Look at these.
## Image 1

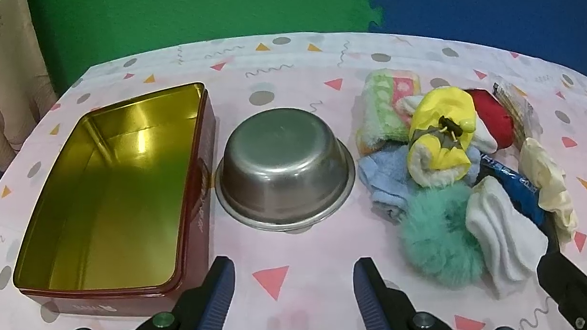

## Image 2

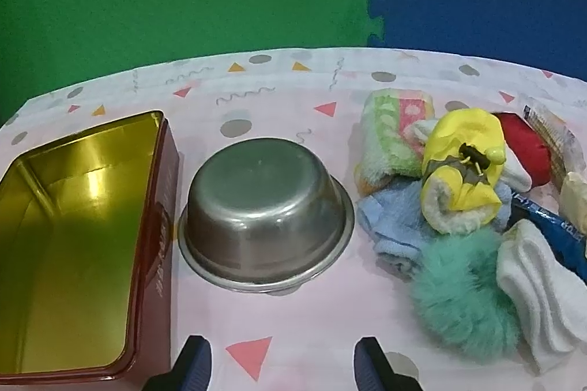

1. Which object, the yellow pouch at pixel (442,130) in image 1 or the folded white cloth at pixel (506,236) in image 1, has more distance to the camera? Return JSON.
{"estimate": "yellow pouch"}
